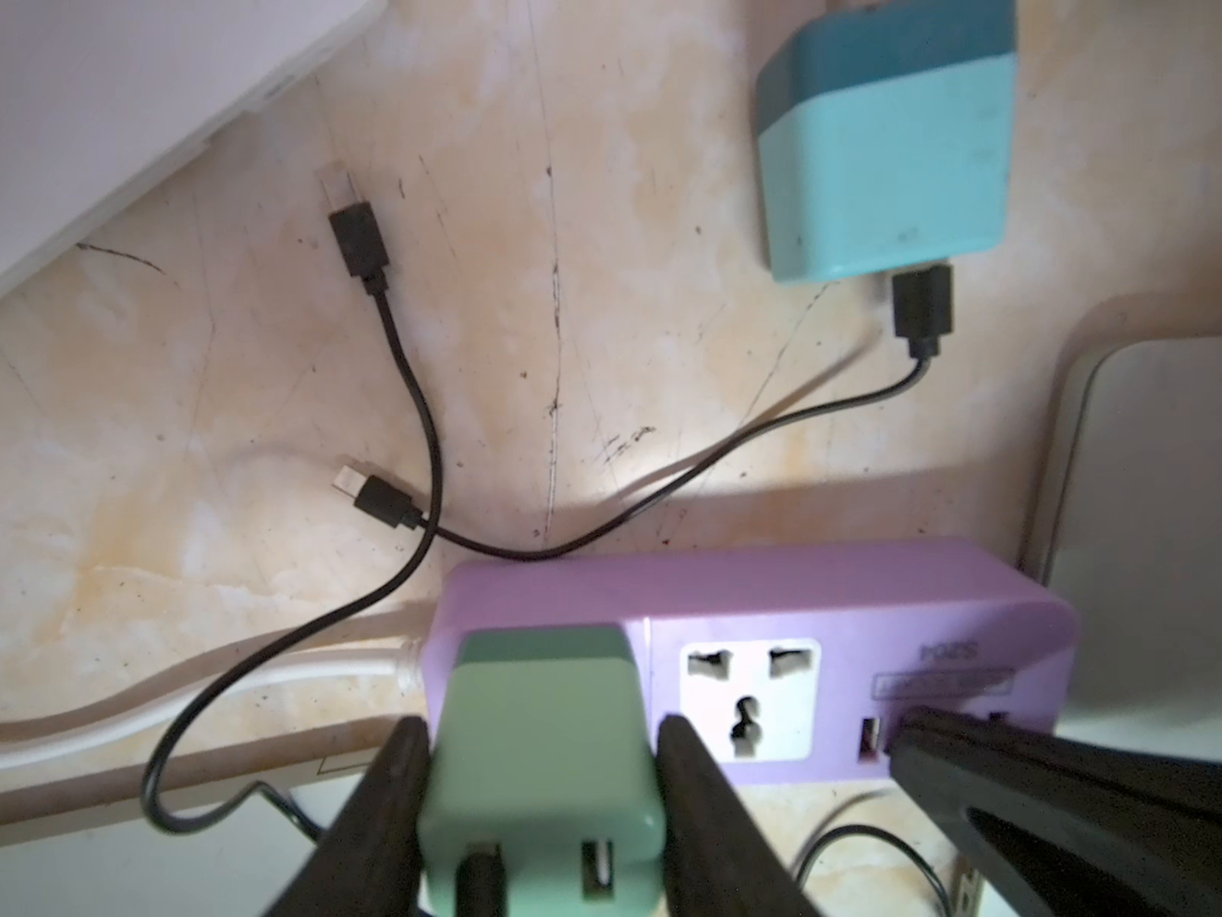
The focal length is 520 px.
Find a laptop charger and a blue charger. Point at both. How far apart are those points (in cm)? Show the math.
Laptop charger: pixel (541, 753), depth ~ 8.9 cm
Blue charger: pixel (887, 159), depth ~ 10.0 cm
Difference in the image plane ~ 12.2 cm
Depth difference = 10.0 - 8.9 = 1.1 cm
Total distance = sqrt(difference in the image plane**2 + depth difference**2) = sqrt(12.2**2 + 1.1**2) = 12.2 cm
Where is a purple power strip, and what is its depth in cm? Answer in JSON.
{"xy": [831, 588], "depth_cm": 12.8}
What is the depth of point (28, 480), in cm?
14.9
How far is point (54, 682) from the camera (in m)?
0.168
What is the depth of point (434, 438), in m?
0.141
